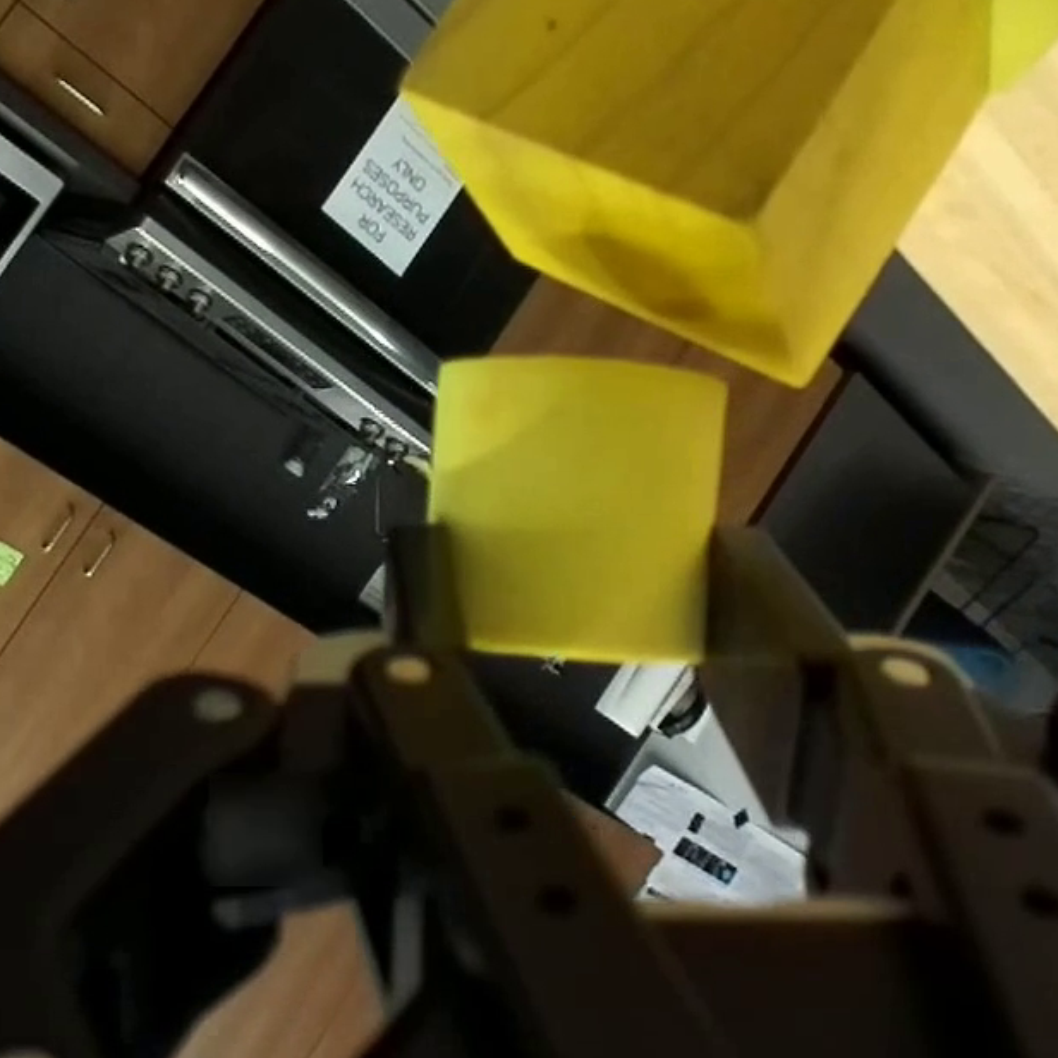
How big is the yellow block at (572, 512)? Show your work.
Actual size ≈ 3.6 cm
Edge pixels: (562, 654), (584, 360)
Apparent size = sqrt((584 - 562)^2 + (654 - 360)^2) = 295 px
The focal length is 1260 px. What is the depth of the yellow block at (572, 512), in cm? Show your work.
Depth = focal length * actual size / apparent size = 1260 * 3.6 / 295 = 15.4 cm
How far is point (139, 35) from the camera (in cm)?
225.3
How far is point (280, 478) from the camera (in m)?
3.07
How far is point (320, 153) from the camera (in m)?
2.42
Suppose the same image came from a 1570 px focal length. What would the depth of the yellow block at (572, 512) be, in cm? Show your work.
Depth = focal length * actual size / apparent size = 1570 * 3.6 / 295 = 19.2 cm
